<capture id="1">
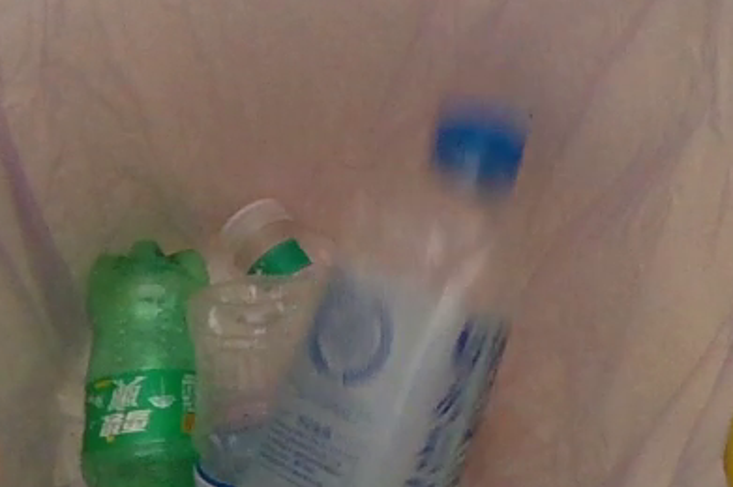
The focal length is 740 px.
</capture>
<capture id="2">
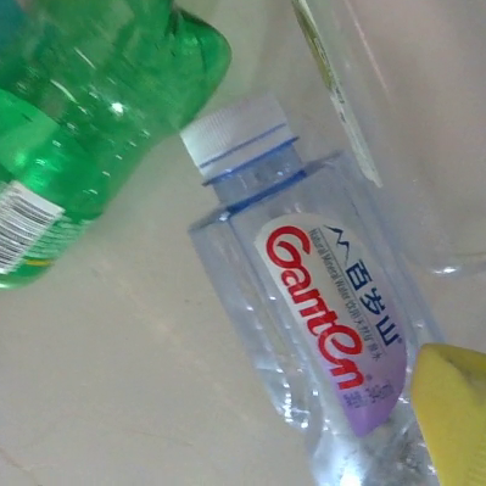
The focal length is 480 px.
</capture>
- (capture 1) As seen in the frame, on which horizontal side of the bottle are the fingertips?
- Right.
